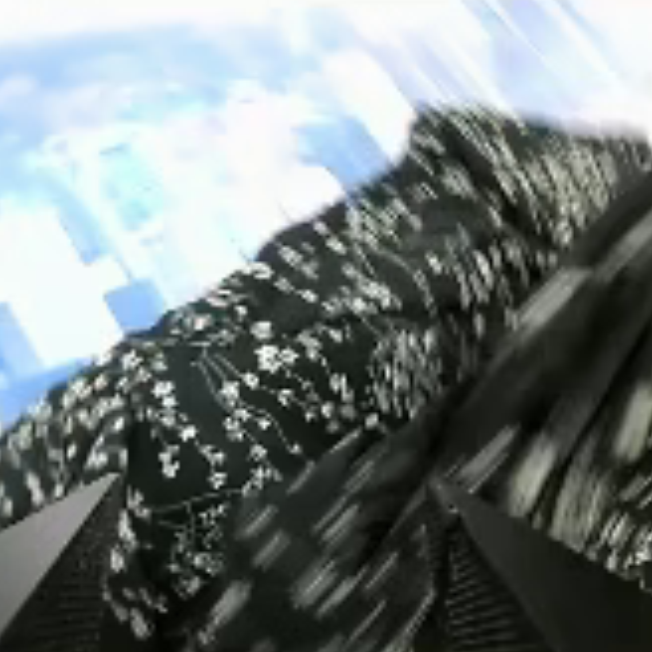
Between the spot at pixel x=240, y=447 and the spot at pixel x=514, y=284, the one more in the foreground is the spot at pixel x=240, y=447.
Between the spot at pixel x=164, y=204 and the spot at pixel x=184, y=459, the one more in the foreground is the spot at pixel x=184, y=459.
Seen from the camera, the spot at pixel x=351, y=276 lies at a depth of 462 mm.
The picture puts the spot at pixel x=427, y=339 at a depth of 468 mm.
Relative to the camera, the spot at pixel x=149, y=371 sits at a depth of 421 mm.
